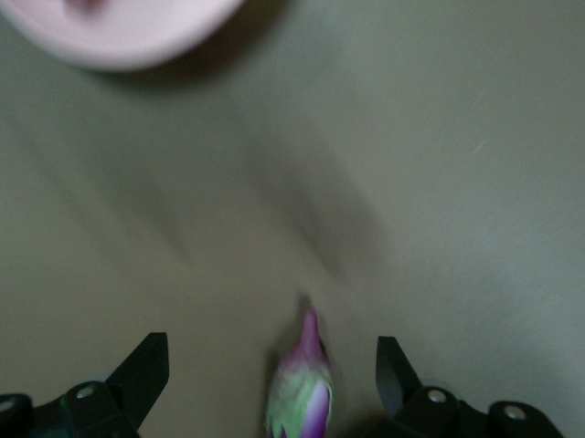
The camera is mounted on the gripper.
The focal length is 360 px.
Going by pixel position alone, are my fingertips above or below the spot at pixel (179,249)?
below
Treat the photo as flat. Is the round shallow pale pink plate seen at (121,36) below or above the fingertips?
above
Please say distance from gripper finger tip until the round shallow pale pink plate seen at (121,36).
19.5 cm
